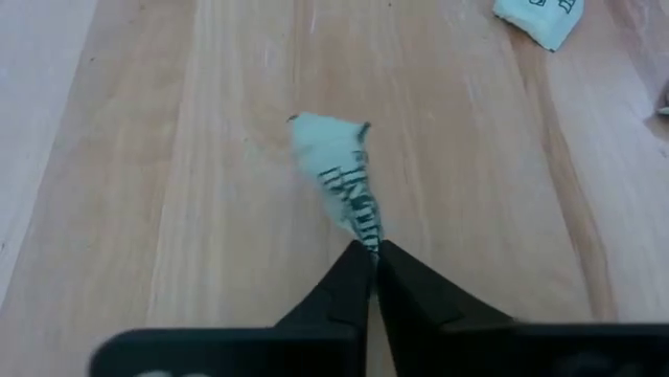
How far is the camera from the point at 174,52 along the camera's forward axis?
5.09 inches

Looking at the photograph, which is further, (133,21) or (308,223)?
(133,21)

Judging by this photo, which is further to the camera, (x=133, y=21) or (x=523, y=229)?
(x=133, y=21)

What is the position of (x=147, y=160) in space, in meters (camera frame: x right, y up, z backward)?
(-0.064, 0.011, -0.114)

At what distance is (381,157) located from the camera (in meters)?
0.113

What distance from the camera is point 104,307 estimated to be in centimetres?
9.8

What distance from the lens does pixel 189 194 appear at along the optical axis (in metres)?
0.110

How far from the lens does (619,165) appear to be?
111 millimetres

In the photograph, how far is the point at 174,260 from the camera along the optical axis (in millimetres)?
103

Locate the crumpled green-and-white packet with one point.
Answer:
(342, 177)

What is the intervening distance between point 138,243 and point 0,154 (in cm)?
6.2

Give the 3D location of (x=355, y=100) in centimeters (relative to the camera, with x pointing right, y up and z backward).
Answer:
(0.7, 3.3, -12.1)

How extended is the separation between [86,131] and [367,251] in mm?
107

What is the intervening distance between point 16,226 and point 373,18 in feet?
0.472

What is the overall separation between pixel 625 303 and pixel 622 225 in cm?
2.4

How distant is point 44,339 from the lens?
0.095 m

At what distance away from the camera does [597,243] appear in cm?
10.2
